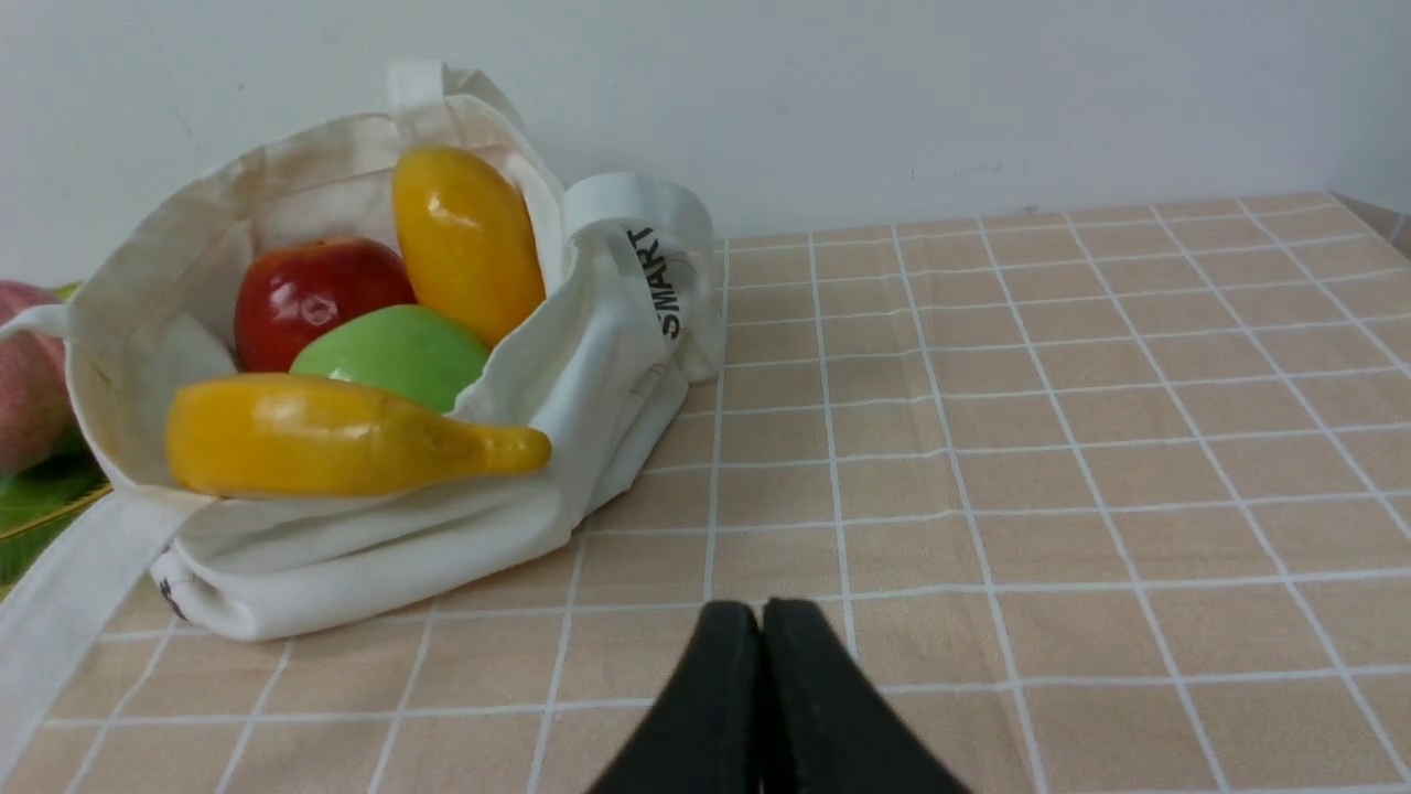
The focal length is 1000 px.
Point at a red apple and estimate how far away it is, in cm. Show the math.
Location: (321, 282)
Edges: (235, 333), (391, 250)
Size in pixels = √((391 - 235)² + (333 - 250)²) = 177 px
Physical size ≈ 7.0 cm
Distance from the camera = focal length · physical size / size in pixels = 1000 · 7.0 / 177 = 39.5 cm
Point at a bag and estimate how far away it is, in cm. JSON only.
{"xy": [281, 566], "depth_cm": 33.1}
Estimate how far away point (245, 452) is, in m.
0.30
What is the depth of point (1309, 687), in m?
0.30
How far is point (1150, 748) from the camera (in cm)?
8.5
